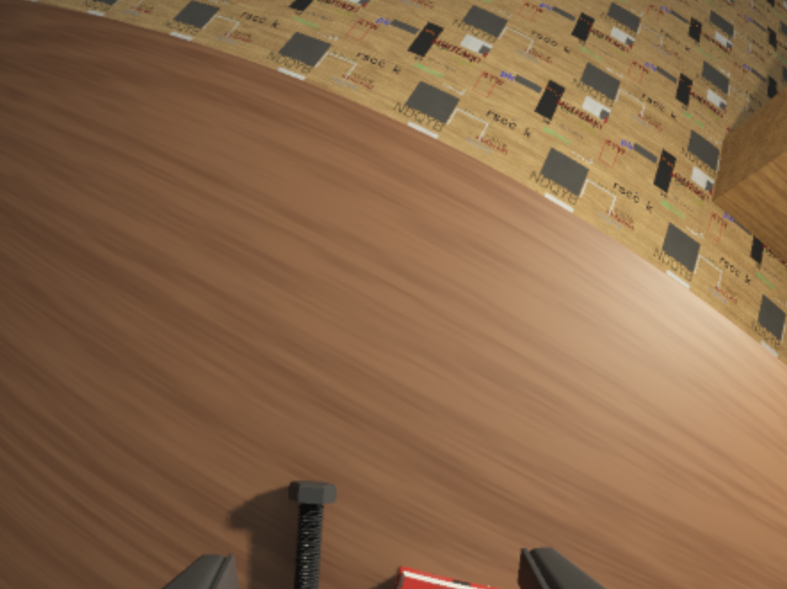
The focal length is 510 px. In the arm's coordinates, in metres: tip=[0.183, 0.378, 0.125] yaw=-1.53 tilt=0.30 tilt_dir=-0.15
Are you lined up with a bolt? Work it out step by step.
Bolt: pixel (308, 536)
Where the gripper would land: (361, 499)
Offset right in the picture ~ -0.024 m
Offset up in the picture ~ -0.015 m
Picture right, in the arm's axes = (cos(yaw), sin(yaw)) = (cos(-1.53), sin(-1.53)) = (0.041, -0.999)
Picture up, in the arm's axes = (-sin(yaw), cos(yaw)) = (0.999, 0.041)
Move = offset right * picture right + offset up * picture up = -0.024 * (0.041, -0.999) + (-0.015) * (0.999, 0.041) = (-0.016, 0.023) m
Goal = tip + move = (0.183, 0.378) + (-0.016, 0.023) = (0.167, 0.401) m
Length of the move = sqrt((-0.016)**2 + 0.023**2) = 0.028 m
Lined up (within 0.02 m)? 0.028 >= 0.02, so no
